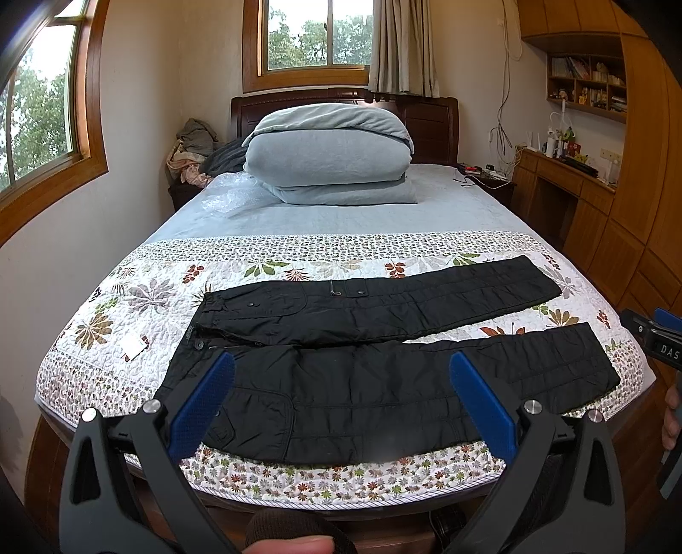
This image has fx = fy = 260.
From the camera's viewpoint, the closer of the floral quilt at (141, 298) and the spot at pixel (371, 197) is the floral quilt at (141, 298).
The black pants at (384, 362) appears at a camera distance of 17.8 inches.
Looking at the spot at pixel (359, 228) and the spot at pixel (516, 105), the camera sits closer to the spot at pixel (359, 228).
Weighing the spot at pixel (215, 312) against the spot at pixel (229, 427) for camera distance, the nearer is the spot at pixel (229, 427).
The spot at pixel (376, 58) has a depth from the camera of 56.2 inches.
